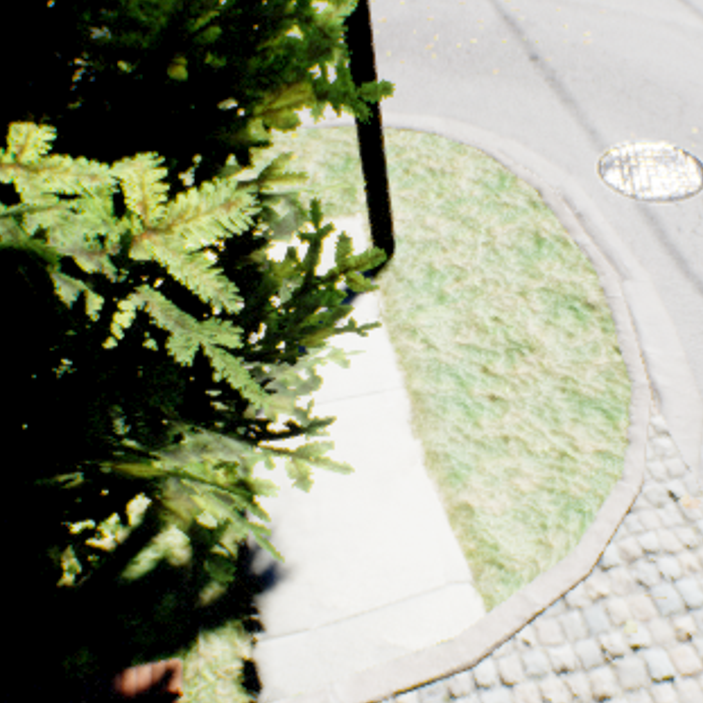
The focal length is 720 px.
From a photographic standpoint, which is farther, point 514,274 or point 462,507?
point 514,274

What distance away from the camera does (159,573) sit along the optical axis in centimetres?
481

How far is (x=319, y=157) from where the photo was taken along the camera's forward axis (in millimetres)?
8028

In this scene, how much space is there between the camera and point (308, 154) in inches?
318

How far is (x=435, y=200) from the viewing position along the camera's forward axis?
7.23 m

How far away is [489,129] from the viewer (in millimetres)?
8196

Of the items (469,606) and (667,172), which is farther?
(667,172)

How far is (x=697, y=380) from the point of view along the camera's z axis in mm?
5305

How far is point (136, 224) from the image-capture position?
72.8 inches

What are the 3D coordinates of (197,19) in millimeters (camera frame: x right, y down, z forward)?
(-473, -1063, 2383)

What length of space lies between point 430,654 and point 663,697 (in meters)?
1.31

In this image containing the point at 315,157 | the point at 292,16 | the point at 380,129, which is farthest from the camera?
the point at 315,157

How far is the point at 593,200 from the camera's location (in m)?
7.07

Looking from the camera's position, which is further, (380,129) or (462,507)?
(380,129)

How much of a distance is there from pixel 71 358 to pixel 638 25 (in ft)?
31.0

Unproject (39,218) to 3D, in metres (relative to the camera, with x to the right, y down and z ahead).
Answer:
(-0.80, -0.35, 2.02)

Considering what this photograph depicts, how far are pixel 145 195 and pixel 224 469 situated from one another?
1336 millimetres

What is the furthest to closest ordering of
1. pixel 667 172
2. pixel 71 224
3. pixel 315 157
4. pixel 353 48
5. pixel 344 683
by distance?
pixel 315 157 > pixel 667 172 > pixel 353 48 > pixel 344 683 > pixel 71 224

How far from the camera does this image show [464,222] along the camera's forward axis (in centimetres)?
691

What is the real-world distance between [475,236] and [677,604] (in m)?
3.77

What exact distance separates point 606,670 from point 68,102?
382 centimetres

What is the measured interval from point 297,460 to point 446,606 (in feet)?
5.68

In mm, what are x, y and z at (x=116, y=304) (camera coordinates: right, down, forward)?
(-572, -122, 1912)
